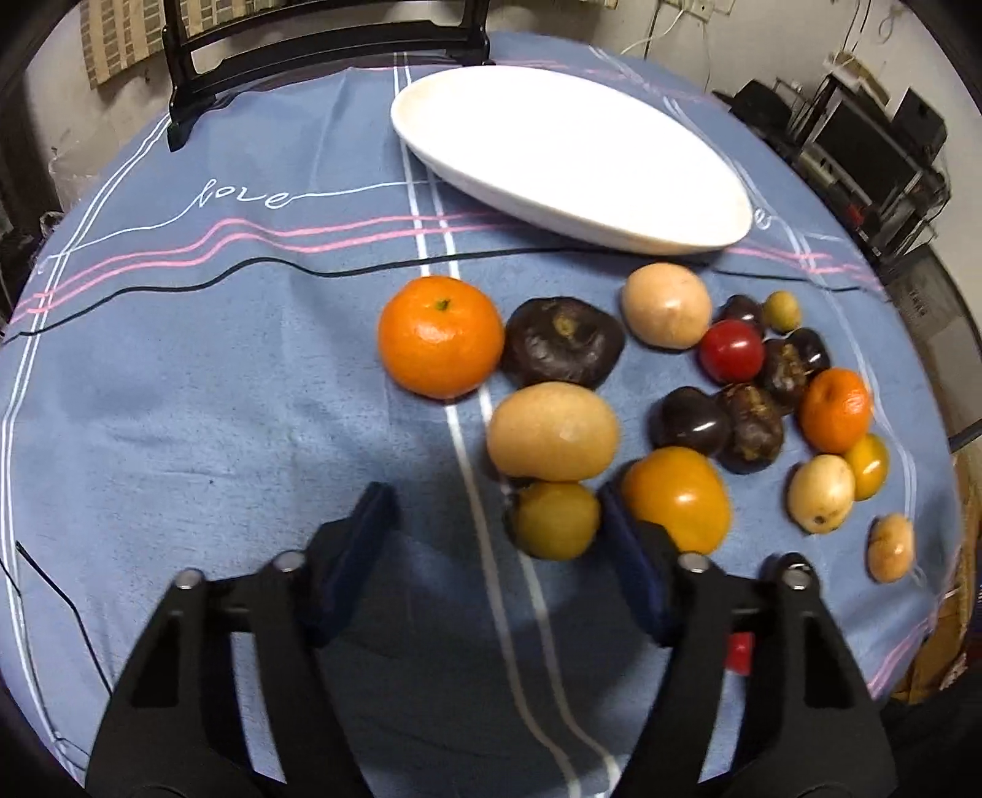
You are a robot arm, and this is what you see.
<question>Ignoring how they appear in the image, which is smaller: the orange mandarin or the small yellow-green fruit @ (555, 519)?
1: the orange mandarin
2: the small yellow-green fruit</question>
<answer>2</answer>
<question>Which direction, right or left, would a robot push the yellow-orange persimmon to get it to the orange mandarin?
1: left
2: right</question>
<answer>1</answer>
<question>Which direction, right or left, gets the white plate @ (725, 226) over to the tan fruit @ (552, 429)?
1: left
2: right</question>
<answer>1</answer>
